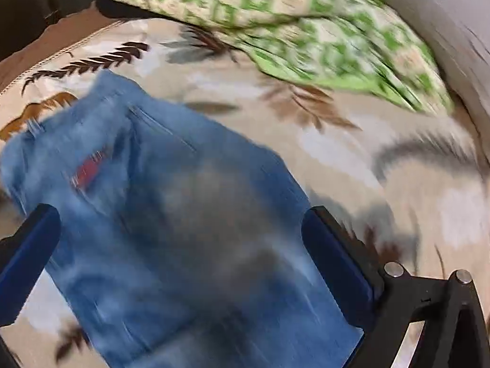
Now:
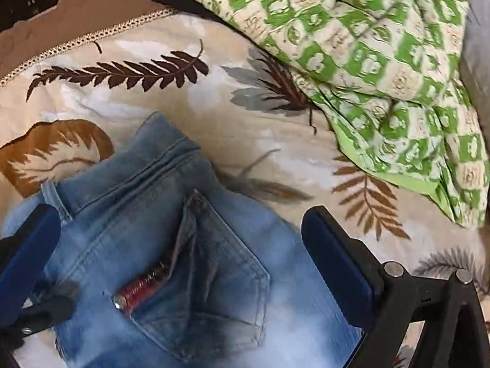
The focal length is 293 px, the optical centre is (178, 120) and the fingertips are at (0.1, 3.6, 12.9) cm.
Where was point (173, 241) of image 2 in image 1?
[113, 135]
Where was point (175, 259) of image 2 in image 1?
[116, 147]
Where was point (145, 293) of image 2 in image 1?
[93, 173]
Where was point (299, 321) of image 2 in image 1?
[228, 180]
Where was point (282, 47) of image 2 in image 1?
[198, 14]
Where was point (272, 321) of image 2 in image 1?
[202, 183]
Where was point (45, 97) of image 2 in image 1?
[34, 89]
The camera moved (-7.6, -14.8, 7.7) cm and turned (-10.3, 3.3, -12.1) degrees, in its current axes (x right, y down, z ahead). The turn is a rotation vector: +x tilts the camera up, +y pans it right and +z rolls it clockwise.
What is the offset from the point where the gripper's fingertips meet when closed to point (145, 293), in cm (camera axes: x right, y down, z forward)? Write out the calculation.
Match in image 1: (93, 173)
Lens distortion: too large to triangulate
Depth ≈ 18.9 cm
Right of the camera ≈ -2.4 cm
Down from the camera ≈ 12.8 cm
Offset = (right, down, depth) - fingertips = (-2.4, 12.8, 18.9) - (0.1, 3.6, 12.9) = (-2.5, 9.2, 6.0) cm
Would closing now pinch that exact spot? no
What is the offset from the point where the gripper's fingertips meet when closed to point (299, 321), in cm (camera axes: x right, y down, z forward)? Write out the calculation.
Match in image 1: (228, 180)
Lens distortion: too large to triangulate
Depth ≈ 17.7 cm
Right of the camera ≈ 9.6 cm
Down from the camera ≈ 16.0 cm
Offset = (right, down, depth) - fingertips = (9.6, 16.0, 17.7) - (0.1, 3.6, 12.9) = (9.5, 12.4, 4.8) cm
Would closing now pinch that exact spot? no
